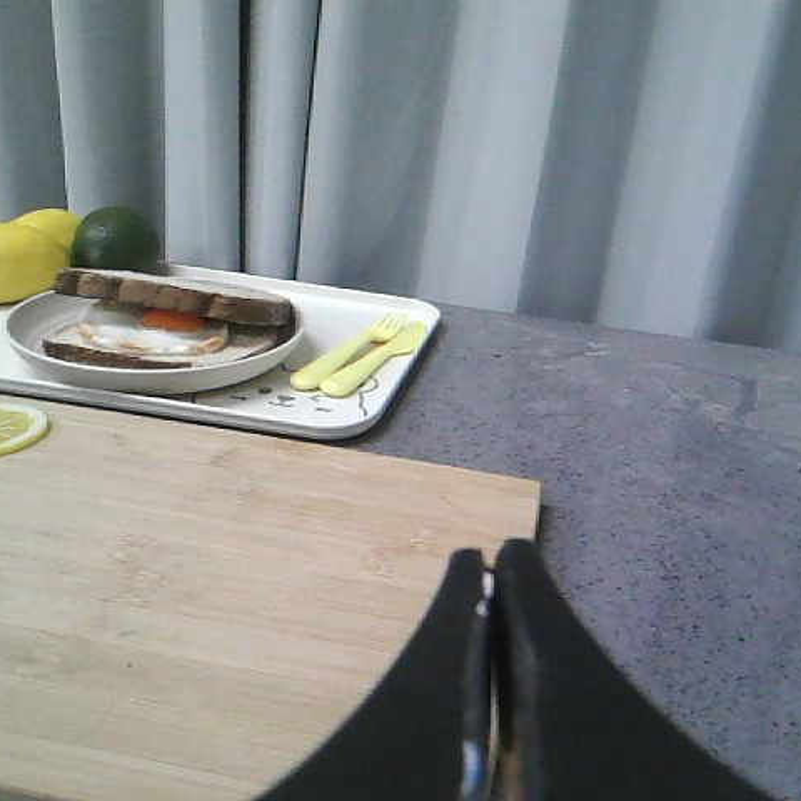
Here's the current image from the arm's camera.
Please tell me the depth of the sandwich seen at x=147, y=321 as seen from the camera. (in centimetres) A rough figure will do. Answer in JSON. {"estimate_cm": 57}
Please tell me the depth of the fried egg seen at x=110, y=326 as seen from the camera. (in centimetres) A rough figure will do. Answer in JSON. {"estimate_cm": 56}
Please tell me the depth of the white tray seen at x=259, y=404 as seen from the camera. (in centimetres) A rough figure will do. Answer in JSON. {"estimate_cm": 54}
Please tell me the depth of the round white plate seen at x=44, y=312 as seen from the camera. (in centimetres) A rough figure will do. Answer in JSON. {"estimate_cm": 60}
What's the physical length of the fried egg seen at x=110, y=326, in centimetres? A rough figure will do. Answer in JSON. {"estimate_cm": 10}
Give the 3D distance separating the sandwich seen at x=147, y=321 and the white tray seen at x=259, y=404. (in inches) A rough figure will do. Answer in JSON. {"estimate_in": 4}
